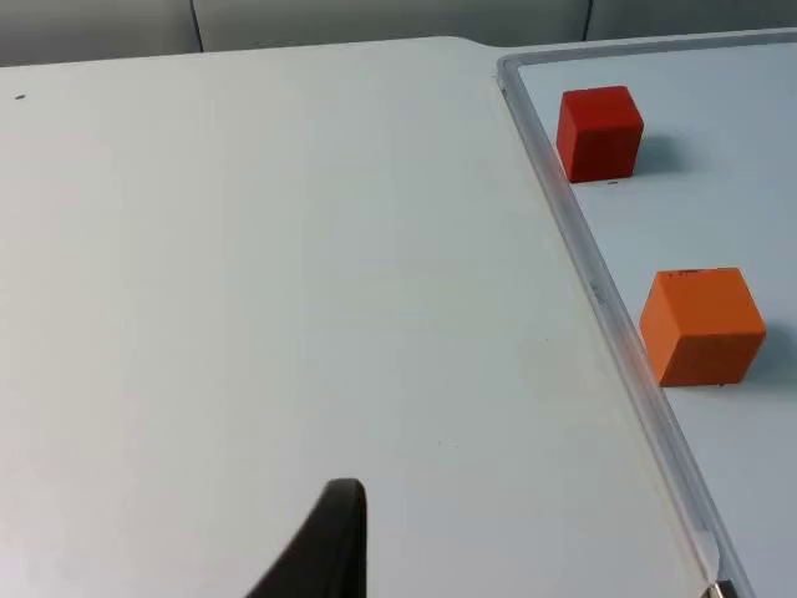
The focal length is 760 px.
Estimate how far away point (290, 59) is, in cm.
70.9
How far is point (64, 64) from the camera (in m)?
0.702
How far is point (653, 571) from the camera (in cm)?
39.0
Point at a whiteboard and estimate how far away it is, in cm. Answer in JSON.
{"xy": [706, 199], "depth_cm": 57.1}
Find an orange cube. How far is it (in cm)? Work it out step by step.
Position in the image: (701, 324)
Endpoints: (642, 330), (763, 324)
Size in the image = √((763 − 642)² + (330 − 324)²) = 121 px
True size ≈ 7.3 cm
Distance from the camera = focal length × true size / size in the image = 760 × 7.3 / 121 = 45.9 cm
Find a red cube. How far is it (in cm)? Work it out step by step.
Position in the image: (599, 136)
Endpoints: (595, 89), (604, 178)
Size in the image = √((604 − 595)² + (178 − 89)²) = 89 px
True size ≈ 6.6 cm
Distance from the camera = focal length × true size / size in the image = 760 × 6.6 / 89 = 56.4 cm
